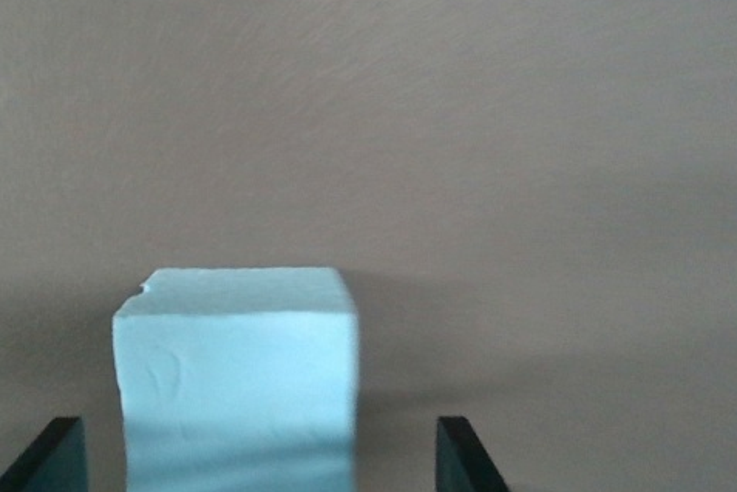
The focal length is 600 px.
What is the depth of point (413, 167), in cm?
19.9
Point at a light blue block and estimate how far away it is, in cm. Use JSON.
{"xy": [238, 356], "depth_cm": 14.3}
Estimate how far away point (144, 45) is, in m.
0.190
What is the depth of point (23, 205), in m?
0.196
